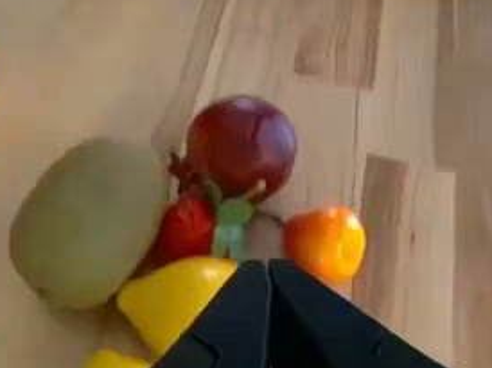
Question: Moving the center of a region of interest from the greenish-brown kiwi at 87,223 over to the dark red fruit at 241,133, is the horizontal move to the right or left?
Answer: right

Question: Loading items starting from the right side of the image, is the greenish-brown kiwi at 87,223 loaded before or after the dark red fruit at 241,133?
Answer: after

